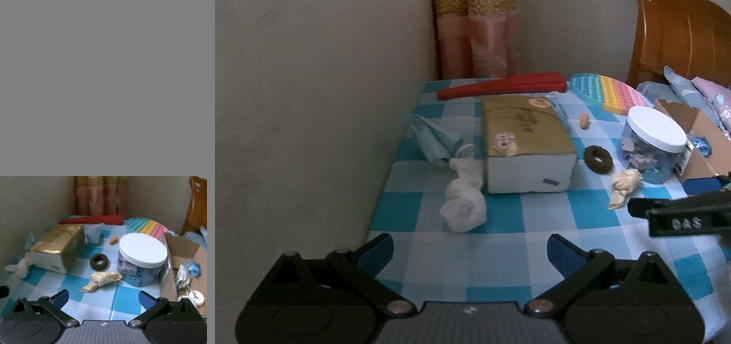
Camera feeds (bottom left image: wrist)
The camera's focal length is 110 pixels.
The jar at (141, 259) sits 17.3 centimeters from the camera.
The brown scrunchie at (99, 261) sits 26.5 centimeters from the camera.
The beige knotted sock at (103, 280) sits 19.9 centimeters from the camera.
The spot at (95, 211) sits 54.3 centimeters from the camera.
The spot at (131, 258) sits 17.8 centimeters from the camera.
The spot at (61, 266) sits 21.5 centimeters from the camera.
